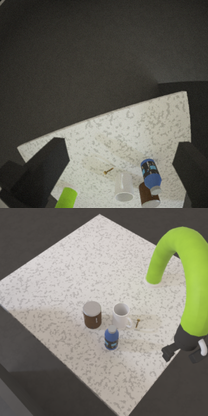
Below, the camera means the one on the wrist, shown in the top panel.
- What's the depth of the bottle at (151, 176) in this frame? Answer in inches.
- 9.1 in
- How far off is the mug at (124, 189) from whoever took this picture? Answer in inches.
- 10.2 in
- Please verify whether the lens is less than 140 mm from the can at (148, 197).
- no
